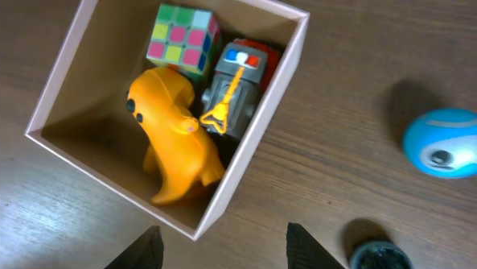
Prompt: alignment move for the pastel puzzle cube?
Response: Left by 3.4 centimeters, up by 5.1 centimeters

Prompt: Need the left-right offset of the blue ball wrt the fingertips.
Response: Right by 17.7 centimeters

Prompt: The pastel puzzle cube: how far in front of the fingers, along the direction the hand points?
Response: 20.3 centimeters

